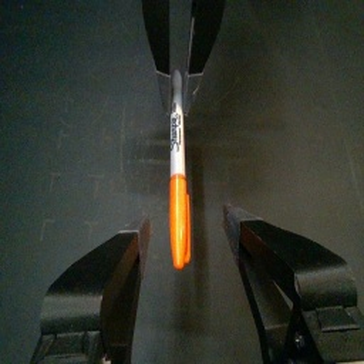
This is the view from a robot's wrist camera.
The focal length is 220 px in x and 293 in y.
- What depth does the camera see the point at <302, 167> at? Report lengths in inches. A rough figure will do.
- about 9 inches
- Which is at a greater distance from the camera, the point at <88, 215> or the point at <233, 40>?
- the point at <233, 40>
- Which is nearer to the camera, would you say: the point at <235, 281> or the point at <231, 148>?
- the point at <235, 281>
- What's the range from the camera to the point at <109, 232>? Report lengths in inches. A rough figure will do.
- about 8 inches
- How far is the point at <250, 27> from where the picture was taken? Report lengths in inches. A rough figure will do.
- about 11 inches
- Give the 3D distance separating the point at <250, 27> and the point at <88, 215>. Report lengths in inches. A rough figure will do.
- about 10 inches
